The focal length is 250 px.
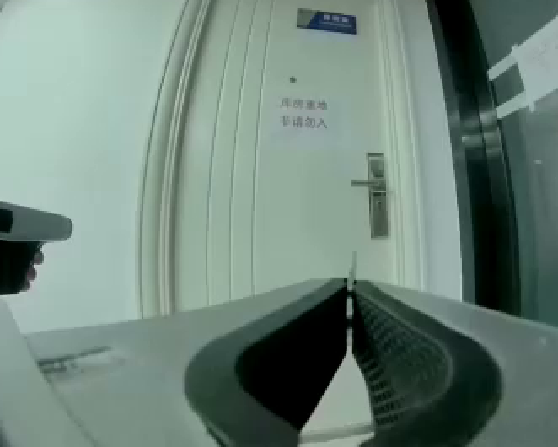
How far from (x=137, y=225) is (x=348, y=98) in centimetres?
90.3

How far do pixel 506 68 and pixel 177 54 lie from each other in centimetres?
131.2

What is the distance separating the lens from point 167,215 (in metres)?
0.901

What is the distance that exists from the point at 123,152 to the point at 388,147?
990 millimetres

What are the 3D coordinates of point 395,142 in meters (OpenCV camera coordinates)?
(0.444, -0.301, 0.876)

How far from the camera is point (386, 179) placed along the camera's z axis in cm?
91.3

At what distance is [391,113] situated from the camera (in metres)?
0.870

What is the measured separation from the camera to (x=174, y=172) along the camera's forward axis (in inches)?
35.73

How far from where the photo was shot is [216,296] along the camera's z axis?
95.0cm

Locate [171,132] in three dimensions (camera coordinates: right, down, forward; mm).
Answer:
(-401, -304, 888)

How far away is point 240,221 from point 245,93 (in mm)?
481

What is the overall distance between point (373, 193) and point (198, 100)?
763mm

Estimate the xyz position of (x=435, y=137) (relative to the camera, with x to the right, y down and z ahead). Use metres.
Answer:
(0.643, -0.334, 0.875)

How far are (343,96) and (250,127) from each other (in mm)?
389

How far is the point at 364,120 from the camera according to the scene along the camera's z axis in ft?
2.979

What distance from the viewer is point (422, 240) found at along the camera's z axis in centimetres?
87.3

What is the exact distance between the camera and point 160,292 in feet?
2.989

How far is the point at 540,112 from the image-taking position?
498 millimetres
